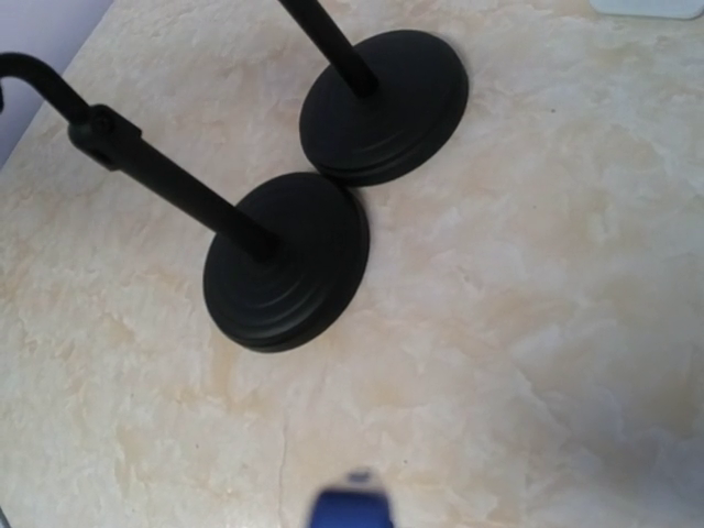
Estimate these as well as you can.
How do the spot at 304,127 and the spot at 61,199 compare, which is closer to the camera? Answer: The spot at 304,127
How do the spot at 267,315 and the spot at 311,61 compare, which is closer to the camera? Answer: The spot at 267,315
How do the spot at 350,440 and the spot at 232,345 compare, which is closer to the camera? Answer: The spot at 350,440
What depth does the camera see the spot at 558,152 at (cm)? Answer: 27.3 centimetres
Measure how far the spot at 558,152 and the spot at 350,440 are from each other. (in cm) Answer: 17.8 centimetres
